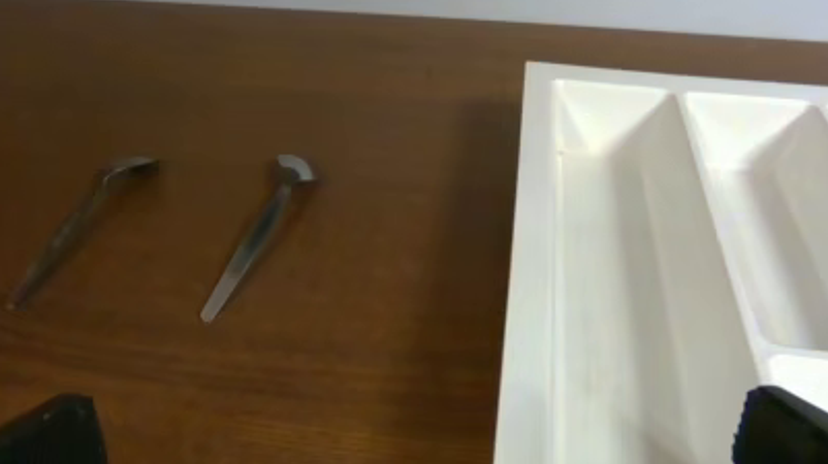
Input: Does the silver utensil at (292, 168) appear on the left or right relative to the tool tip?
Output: left
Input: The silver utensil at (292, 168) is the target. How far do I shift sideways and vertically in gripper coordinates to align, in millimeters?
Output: left 83 millimeters, down 99 millimeters
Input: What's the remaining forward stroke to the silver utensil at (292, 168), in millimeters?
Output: 308 millimeters
